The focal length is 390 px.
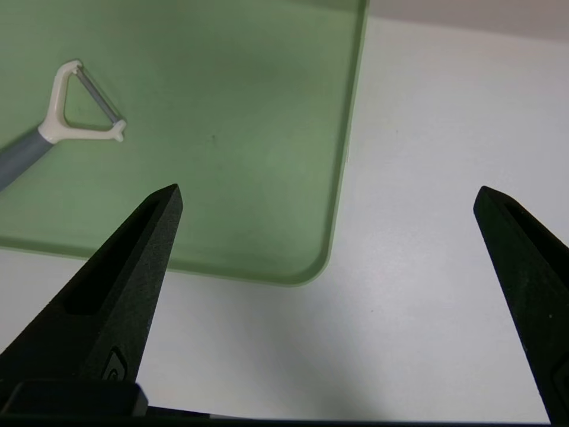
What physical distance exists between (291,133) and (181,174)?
9.8 cm

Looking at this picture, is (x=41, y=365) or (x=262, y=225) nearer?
(x=41, y=365)

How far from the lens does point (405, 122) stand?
0.316 metres

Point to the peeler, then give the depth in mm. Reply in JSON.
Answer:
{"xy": [38, 139], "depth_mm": 308}

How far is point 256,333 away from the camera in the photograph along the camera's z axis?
1.148ft

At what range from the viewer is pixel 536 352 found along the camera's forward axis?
3.28 inches

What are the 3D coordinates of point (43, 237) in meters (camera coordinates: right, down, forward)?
(-0.209, 0.021, 0.337)

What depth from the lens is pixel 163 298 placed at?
1.136 ft

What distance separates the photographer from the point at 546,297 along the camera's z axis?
0.080 meters

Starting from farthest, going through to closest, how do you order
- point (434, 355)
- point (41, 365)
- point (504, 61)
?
point (434, 355)
point (504, 61)
point (41, 365)

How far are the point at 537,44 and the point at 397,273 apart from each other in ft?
0.720

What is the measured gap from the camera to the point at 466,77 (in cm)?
30.9

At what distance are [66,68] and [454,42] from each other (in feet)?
1.017

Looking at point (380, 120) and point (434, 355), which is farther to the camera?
point (434, 355)

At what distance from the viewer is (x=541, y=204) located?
0.324 metres

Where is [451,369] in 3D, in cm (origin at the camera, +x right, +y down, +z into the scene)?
(15.5, 14.4, 35.0)

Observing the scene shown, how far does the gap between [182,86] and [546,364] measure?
0.995ft

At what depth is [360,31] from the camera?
304 millimetres
